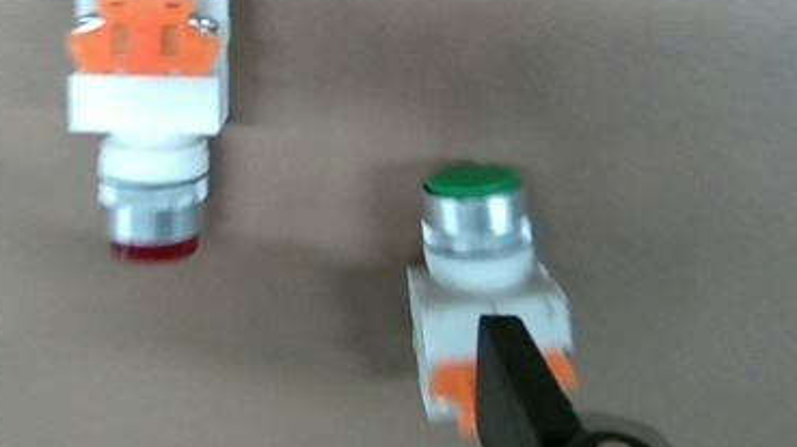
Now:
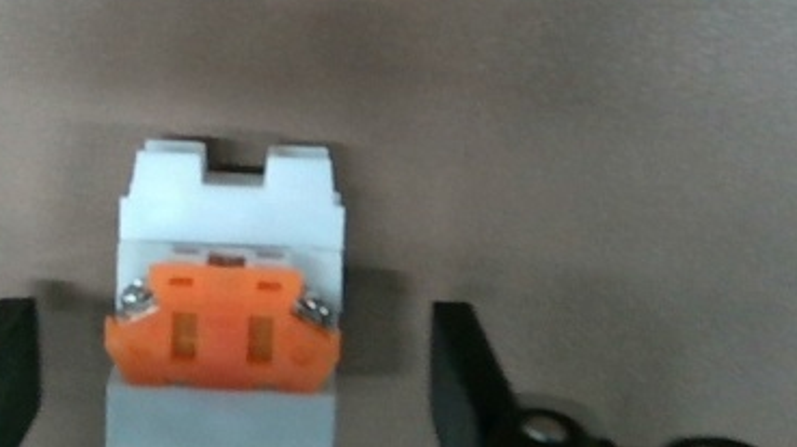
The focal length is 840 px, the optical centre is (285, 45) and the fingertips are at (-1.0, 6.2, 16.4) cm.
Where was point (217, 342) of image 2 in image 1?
[140, 45]
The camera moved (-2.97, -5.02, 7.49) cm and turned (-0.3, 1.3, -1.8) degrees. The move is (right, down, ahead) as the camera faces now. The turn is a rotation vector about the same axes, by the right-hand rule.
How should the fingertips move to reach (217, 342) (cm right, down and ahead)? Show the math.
Match in image 1: (140, 45)
Lens distortion: small
With the camera's turn undone = (140, 45) rotated by (0.3, -1.3, 1.8) degrees = (120, 36)
Shift in y = 36 - 342 = -306 px
Pixels from centre = 36 - 45 = -9 px
Depth = (focal length × move down - pixels from centre × move ahead) / shift = (840 × (-5.02) - (-9) × 7.49) / (-306) = (-4216.8 - (-67.41)) / (-306) = -4149.39 / (-306) = 13.6 cm
Right of the camera = (x - centre x) × depth / focal length = (217 - 285) × 13.6 / 840 = -1.1 cm
Down from the camera = (y - centre y) × depth / focal length = (342 - 45) × 13.6 / 840 = 4.8 cm
Offset = (right, down, depth) - fingertips = (-1.1, 4.8, 13.6) - (-1.0, 6.2, 16.4) = (-0.1, -1.4, -2.8) cm
Between the fingers? maybe
